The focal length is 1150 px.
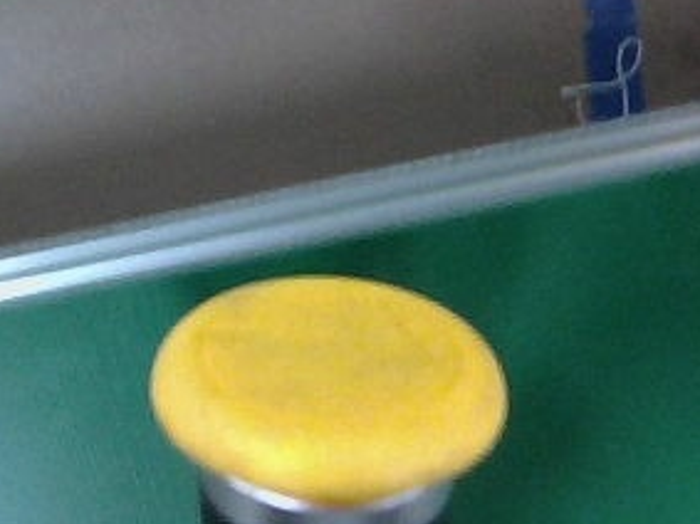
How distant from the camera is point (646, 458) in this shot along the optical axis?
17.5 centimetres

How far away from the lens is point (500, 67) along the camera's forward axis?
22.5 centimetres

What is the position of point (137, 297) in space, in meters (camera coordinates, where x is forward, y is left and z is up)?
(0.164, 0.031, -0.005)

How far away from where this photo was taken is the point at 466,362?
0.139 metres

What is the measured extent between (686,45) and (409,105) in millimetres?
53

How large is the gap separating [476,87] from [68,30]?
0.080 m

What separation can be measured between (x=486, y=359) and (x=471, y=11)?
0.101 m

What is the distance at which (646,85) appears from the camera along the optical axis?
0.747ft

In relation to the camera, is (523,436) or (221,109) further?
(221,109)

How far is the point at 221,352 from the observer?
0.454ft

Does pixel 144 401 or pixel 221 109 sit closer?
pixel 144 401

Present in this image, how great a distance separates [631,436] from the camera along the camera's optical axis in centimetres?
17.4

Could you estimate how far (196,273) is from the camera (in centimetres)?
16.3

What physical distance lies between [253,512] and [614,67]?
0.436 ft

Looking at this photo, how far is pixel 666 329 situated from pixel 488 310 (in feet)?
0.082

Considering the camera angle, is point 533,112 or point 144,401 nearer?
point 144,401

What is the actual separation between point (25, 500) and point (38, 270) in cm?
3.7

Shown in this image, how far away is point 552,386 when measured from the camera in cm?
17.1

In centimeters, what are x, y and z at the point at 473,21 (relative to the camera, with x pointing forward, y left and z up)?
(22.2, -2.3, 4.6)

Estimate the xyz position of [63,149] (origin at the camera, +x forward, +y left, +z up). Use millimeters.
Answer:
(226, 57, 23)

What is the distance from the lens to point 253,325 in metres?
0.142
